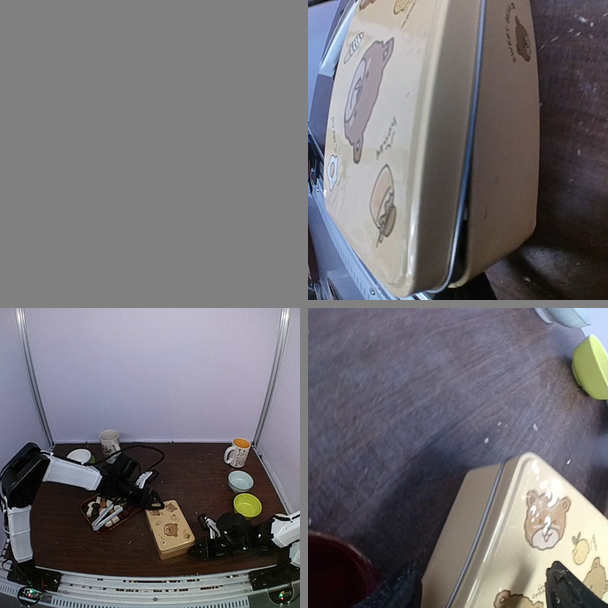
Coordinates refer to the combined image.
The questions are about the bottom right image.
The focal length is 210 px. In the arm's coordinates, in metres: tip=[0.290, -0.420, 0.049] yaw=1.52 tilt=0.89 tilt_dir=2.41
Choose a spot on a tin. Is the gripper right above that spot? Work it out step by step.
Tin: at (526, 539)
Where the gripper would land: (483, 572)
Gap right in the image ≈ 0.017 m
Gap up in the image ≈ 0.017 m
Image right, in the arm's axes = (cos(yaw), sin(yaw)) = (cos(1.52), sin(1.52)) = (0.051, 0.999)
Image up, in the arm's axes = (-sin(yaw), cos(yaw)) = (-0.999, 0.051)
Move = gap right × image right + gap up × image up = 0.017 × (0.051, 0.999) + 0.017 × (-0.999, 0.051) = (-0.016, 0.018) m
Goal = tip + move = (0.290, -0.420) + (-0.016, 0.018) = (0.274, -0.402) m
Distance to move = √((-0.016)² + 0.018²) = 0.024 m
Lined up (within 0.02 m)? 0.024 ≥ 0.02, so no
